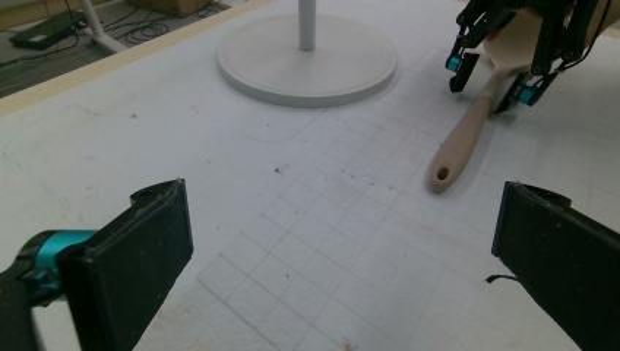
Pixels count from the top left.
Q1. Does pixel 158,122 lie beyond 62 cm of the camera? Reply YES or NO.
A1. NO.

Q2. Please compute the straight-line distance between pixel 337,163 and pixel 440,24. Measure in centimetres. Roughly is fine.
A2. Approximately 34 cm.

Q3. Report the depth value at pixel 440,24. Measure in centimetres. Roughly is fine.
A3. Approximately 47 cm.

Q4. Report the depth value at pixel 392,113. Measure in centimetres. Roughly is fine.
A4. Approximately 31 cm.

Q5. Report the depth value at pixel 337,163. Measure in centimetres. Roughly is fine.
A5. Approximately 26 cm.

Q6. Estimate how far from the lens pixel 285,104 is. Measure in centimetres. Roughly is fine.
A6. Approximately 31 cm.

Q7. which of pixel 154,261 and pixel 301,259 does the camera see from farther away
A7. Pixel 301,259.

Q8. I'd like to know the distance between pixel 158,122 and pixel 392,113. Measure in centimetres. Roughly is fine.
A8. Approximately 22 cm.

